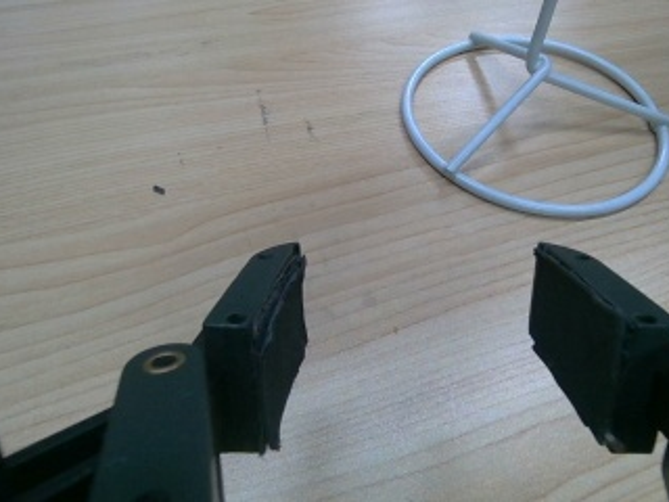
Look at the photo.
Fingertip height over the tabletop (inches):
2.3
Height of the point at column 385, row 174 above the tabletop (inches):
0.0
